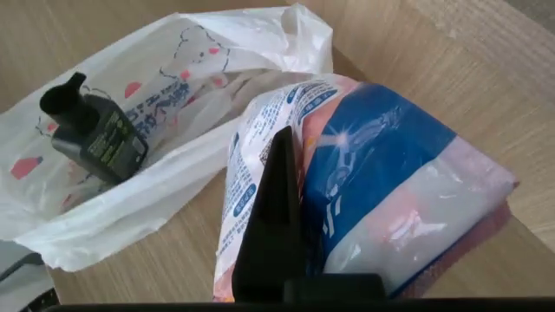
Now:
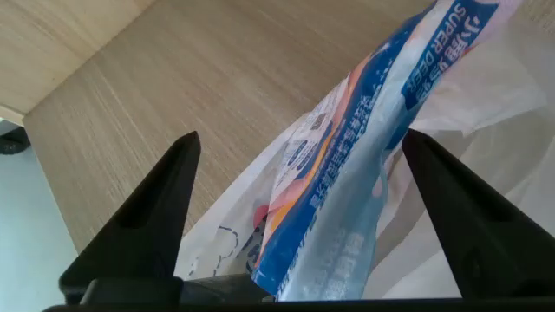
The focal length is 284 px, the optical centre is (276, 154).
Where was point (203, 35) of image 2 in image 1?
out of view
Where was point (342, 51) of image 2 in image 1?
hidden
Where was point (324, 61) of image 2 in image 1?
hidden
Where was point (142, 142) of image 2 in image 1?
[69, 51]
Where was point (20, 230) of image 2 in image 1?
out of view
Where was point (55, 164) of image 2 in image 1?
out of view
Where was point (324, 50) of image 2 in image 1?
hidden
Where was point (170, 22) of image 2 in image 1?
out of view
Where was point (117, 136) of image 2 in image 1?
[47, 42]
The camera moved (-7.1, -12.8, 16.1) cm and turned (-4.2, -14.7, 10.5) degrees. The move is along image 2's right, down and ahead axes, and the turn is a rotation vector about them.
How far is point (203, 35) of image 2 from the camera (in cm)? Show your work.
In image 1: out of view, so can't triangulate
Estimated depth: about 36.5 cm
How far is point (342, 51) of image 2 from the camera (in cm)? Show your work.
In image 1: hidden, so can't triangulate
Estimated depth: about 30.4 cm
